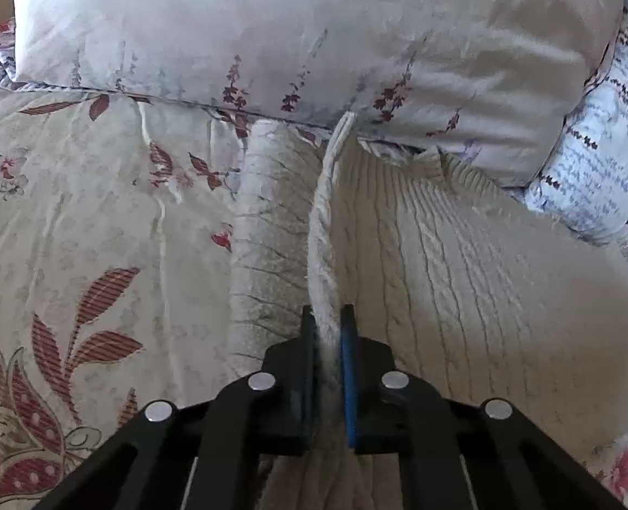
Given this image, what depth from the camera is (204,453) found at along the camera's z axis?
2.28 inches

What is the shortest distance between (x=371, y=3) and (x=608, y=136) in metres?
0.319

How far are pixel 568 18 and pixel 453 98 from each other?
0.144 meters

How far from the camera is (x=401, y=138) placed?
0.245m

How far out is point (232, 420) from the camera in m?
0.068

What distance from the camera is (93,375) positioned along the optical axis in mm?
105

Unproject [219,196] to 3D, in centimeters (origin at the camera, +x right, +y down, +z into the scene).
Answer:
(-5.1, -3.1, 17.5)

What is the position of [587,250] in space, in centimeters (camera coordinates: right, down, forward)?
(33.5, 0.0, 31.1)

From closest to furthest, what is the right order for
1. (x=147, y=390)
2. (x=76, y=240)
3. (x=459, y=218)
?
(x=147, y=390) < (x=76, y=240) < (x=459, y=218)

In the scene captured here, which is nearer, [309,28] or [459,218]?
[309,28]

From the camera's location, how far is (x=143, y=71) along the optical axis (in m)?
0.171

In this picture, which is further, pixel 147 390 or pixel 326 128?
pixel 326 128

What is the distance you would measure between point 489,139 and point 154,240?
0.261m

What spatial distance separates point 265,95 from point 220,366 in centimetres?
16.3

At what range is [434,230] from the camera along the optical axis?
194mm

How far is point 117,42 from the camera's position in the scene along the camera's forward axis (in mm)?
149

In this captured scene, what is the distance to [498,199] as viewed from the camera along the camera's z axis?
0.287 meters

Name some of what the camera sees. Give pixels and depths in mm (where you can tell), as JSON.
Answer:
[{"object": "sleeve", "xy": [270, 228], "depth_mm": 147}, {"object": "cream cable-knit sweater", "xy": [467, 271]}, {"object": "floral bedspread", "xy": [30, 261]}]
